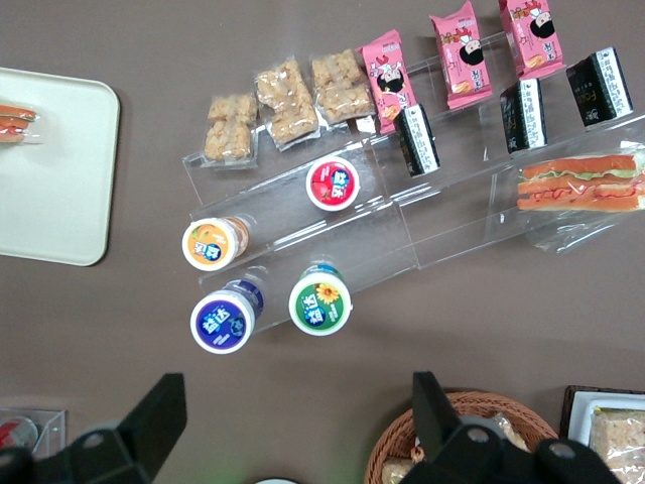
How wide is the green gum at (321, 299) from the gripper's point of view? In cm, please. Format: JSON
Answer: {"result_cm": 5.6}
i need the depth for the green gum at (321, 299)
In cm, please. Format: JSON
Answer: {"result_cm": 34.2}
